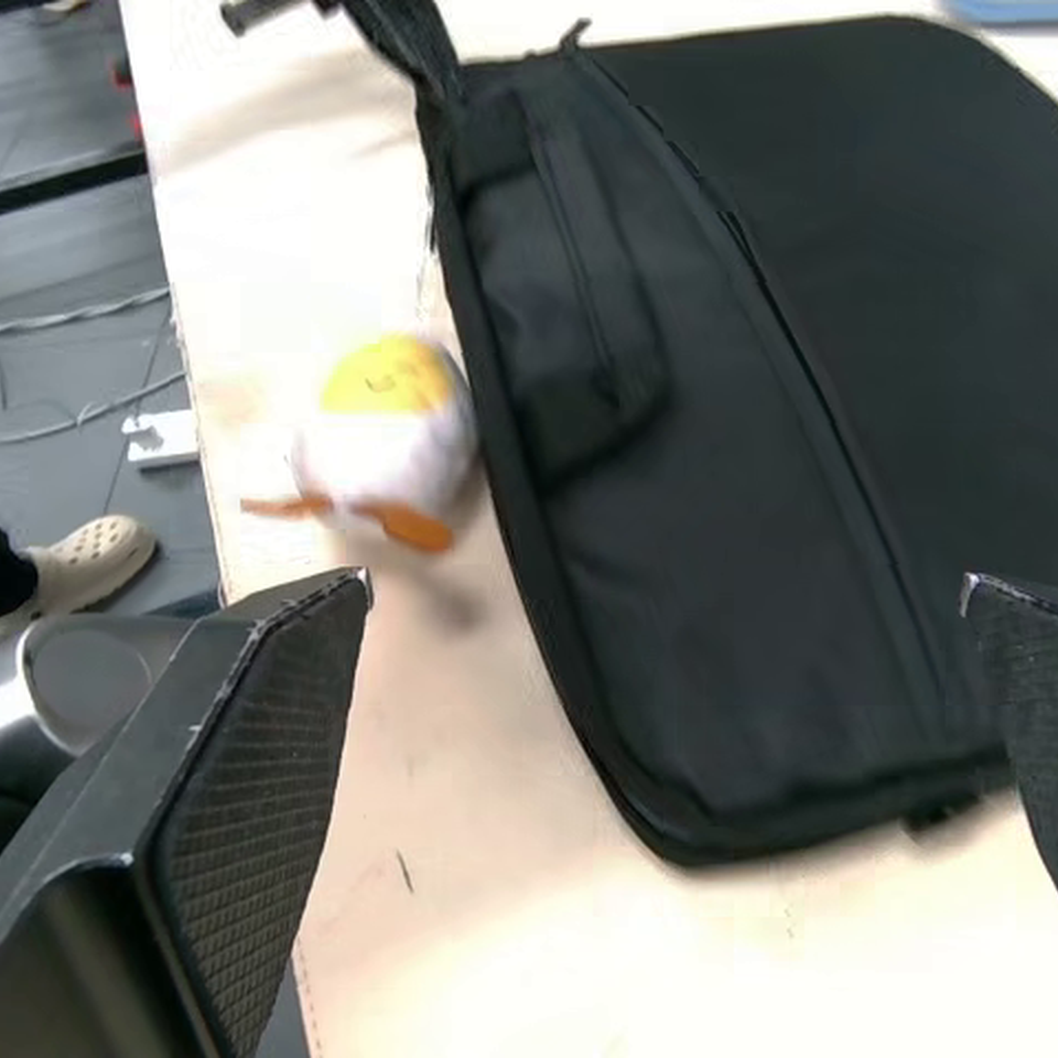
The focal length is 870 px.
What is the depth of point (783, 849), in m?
0.209
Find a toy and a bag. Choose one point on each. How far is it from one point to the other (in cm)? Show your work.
Toy: pixel (384, 450), depth: about 25.6 cm
Bag: pixel (829, 331), depth: about 30.2 cm
Difference across the image: about 15.2 cm
Depth difference = 30.2 - 25.6 = 4.6 cm
Distance = sqrt(difference across the image^2 + depth difference^2) = sqrt(15.2^2 + 4.6^2) = 15.9 cm
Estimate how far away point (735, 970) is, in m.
0.197
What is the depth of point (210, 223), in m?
0.369
